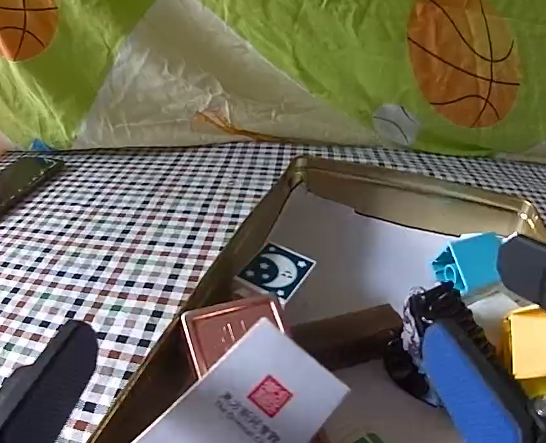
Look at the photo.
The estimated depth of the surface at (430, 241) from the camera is 290 millimetres.
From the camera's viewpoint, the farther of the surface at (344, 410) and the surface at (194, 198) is the surface at (194, 198).
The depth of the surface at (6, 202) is 318 millimetres.
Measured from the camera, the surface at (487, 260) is 205 millimetres away.
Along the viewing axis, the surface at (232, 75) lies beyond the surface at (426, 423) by 240 millimetres.
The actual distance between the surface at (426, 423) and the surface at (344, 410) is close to 41 millimetres.
